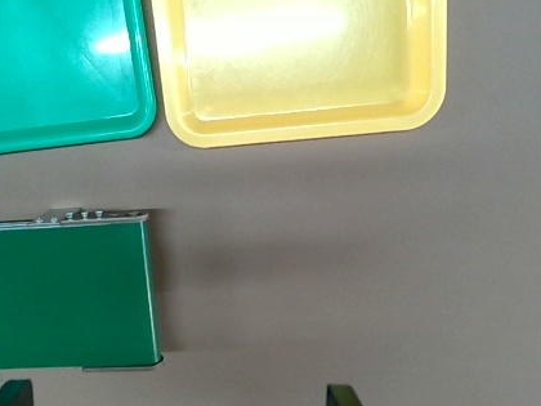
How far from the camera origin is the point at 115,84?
0.493 metres

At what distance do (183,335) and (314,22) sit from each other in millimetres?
361

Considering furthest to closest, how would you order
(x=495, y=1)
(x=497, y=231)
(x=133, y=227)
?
(x=497, y=231) > (x=495, y=1) > (x=133, y=227)

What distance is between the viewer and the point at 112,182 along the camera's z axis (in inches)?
20.36

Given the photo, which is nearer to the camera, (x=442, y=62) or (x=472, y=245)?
(x=442, y=62)

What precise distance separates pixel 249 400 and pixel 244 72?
371 mm

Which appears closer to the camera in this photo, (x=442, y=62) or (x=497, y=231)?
(x=442, y=62)

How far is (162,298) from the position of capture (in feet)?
1.798

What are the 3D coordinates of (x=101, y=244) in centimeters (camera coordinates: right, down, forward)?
(-16.2, 3.9, 46.0)

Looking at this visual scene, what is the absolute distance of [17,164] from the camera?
50.8cm

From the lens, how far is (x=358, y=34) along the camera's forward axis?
49.5cm

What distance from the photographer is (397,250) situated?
547 mm

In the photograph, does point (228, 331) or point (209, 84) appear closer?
point (209, 84)

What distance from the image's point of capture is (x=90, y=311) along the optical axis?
18.70 inches

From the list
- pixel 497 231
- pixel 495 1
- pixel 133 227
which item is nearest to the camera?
pixel 133 227

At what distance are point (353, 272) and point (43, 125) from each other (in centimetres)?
36.5

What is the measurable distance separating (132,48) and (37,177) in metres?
0.171

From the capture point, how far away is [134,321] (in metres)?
0.481

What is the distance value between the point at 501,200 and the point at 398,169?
0.368 feet

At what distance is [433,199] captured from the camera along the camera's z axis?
1.759ft

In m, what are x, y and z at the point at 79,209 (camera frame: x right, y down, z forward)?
(-0.205, 0.007, 0.516)

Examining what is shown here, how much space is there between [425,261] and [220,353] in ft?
0.815

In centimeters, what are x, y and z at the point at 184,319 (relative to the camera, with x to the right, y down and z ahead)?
(-9.7, 13.1, 55.5)
